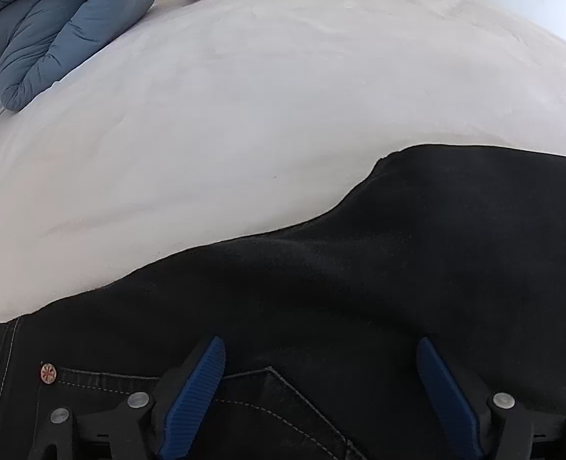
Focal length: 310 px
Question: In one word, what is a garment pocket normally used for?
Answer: Storage

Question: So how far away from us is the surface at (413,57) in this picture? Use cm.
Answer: 26.5 centimetres

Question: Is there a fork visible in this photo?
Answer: No, there is no fork visible in this photo.

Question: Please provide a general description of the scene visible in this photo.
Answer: A black garment with stitched seams and a pocket lies on a surface covered with white fabric. A bundled, blue padded item rests in the upper left corner. Two gripper fingers with blue pads extend into view from the bottom of the photo.

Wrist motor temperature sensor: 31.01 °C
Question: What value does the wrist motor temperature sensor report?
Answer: It reports 31.01 °C.

